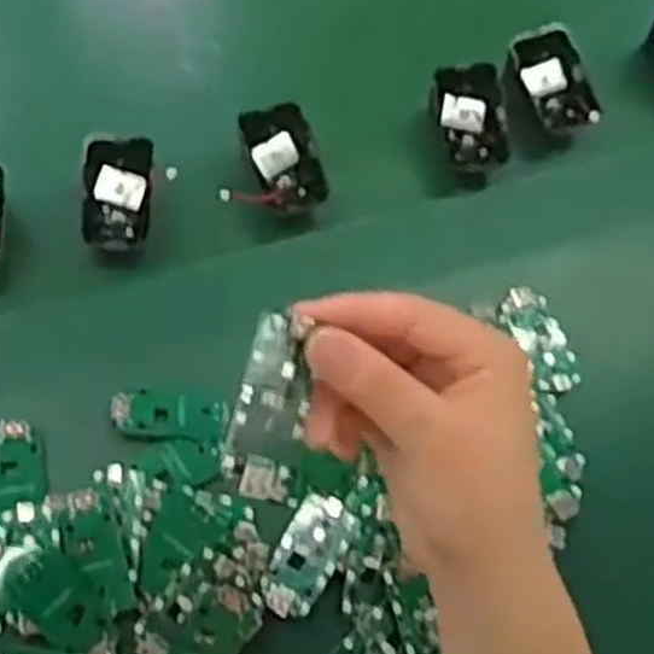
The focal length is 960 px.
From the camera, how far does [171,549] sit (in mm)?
490

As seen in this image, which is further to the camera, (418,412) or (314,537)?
(314,537)

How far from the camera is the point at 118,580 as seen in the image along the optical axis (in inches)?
19.02

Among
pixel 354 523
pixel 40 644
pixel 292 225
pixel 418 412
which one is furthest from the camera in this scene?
pixel 292 225

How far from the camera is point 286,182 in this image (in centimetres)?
60.6

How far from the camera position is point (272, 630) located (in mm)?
498

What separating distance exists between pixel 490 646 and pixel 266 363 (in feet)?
0.458

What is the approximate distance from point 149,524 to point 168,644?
61 mm

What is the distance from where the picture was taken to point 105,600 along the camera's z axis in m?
0.480

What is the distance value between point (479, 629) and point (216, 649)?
159 mm

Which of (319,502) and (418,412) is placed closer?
(418,412)

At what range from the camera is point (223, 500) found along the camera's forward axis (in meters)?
0.514

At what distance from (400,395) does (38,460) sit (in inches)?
9.98

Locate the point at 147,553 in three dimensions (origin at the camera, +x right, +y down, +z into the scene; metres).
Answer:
(-0.094, 0.118, 0.492)

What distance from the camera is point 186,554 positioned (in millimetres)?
487

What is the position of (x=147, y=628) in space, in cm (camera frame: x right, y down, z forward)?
(-9.1, 15.2, 47.7)

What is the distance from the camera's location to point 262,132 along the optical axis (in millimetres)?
603

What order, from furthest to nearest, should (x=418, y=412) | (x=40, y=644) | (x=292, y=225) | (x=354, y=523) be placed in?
1. (x=292, y=225)
2. (x=354, y=523)
3. (x=40, y=644)
4. (x=418, y=412)

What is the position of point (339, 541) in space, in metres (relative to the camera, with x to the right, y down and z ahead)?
(0.005, 0.113, 0.513)

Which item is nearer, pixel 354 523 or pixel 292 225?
pixel 354 523

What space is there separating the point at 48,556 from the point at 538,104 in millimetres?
424

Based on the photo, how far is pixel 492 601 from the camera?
1.186 ft

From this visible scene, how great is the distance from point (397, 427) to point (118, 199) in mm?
297
